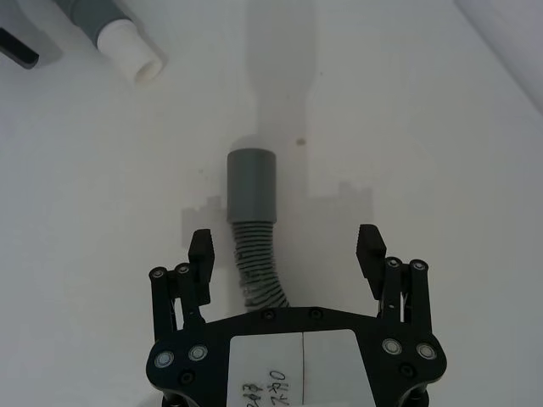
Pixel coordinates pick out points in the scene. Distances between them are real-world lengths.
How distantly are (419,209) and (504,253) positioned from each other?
5.8cm

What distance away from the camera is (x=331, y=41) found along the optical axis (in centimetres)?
20.7

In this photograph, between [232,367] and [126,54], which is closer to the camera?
[232,367]

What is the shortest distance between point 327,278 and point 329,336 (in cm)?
8.0

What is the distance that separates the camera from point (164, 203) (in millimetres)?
181

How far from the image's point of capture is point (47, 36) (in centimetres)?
17.7

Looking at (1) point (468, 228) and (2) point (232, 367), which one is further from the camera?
(1) point (468, 228)

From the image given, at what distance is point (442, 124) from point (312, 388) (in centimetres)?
18.1

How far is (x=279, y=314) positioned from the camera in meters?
0.117

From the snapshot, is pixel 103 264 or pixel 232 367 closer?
pixel 232 367

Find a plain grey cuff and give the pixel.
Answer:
[253, 184]

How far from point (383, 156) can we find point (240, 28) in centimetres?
11.6

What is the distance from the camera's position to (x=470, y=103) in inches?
8.39

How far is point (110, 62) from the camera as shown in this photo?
178mm

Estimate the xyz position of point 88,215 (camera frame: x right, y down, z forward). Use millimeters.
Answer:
(-100, 7, 179)

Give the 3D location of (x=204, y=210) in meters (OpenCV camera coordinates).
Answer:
(-0.038, 0.004, 0.183)

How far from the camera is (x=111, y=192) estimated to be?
181mm

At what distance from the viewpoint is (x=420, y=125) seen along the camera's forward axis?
20.6 cm
